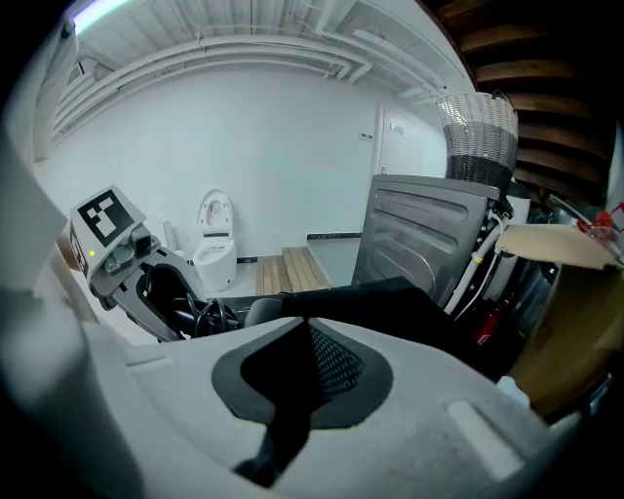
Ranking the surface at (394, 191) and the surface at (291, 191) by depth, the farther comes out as the surface at (291, 191).
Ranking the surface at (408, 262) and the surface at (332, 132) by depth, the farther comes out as the surface at (332, 132).
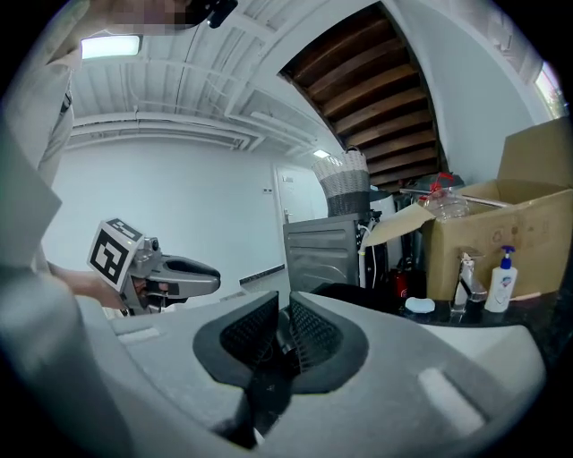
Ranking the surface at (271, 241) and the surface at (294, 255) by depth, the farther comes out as the surface at (271, 241).
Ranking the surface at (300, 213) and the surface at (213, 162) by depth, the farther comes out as the surface at (300, 213).
